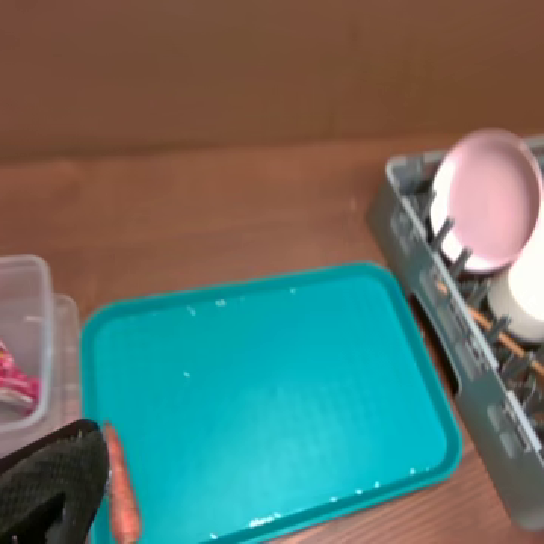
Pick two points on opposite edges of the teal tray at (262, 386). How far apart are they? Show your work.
Physical size: about 38.2 cm
Edges: (118, 433), (439, 381)
Size in pixels = sqrt((439 - 118)^2 + (433 - 381)^2) = 325 px
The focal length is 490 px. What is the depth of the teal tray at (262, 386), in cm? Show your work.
Distance from the camera = focal length * physical size / size in pixels = 490 * 38.2 / 325 = 57.6 cm
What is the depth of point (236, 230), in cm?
71.2
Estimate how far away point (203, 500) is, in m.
0.514
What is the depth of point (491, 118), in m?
0.932
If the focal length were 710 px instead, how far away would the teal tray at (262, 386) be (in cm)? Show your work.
Distance from the camera = focal length * physical size / size in pixels = 710 * 38.2 / 325 = 83.5 cm
